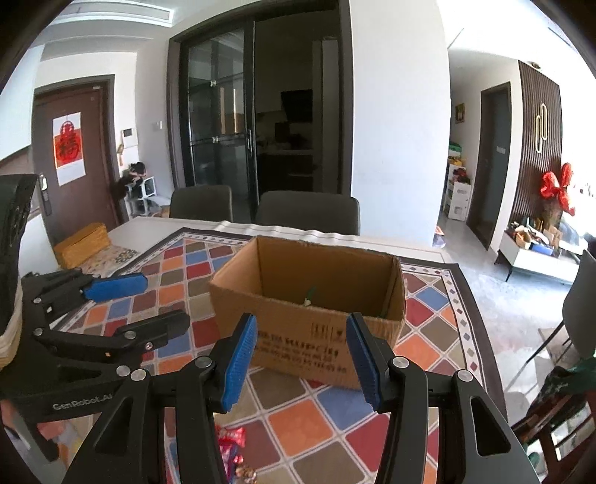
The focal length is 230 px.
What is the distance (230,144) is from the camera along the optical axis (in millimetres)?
1606

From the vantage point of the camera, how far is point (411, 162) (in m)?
1.19

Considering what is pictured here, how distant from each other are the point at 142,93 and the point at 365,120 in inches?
82.63

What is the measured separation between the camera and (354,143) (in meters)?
1.23

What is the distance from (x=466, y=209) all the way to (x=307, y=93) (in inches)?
112.31

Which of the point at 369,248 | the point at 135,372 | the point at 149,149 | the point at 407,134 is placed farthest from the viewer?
the point at 149,149

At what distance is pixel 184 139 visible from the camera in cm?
165.2

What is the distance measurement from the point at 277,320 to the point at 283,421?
14.7 cm

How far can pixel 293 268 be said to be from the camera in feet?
1.26

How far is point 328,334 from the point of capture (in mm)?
232

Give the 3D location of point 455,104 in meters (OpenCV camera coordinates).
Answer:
(2.810, -2.773, 2.790)

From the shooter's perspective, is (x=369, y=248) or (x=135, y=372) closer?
(x=135, y=372)

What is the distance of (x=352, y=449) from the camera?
20.5 cm

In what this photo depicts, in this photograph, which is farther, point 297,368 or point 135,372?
point 297,368

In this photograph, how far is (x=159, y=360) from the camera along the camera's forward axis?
12.30 inches

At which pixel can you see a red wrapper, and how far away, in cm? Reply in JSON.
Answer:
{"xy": [231, 439], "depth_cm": 20.6}

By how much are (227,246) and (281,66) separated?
5.280ft

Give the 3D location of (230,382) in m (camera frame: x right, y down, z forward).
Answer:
(-0.025, 0.046, 0.072)
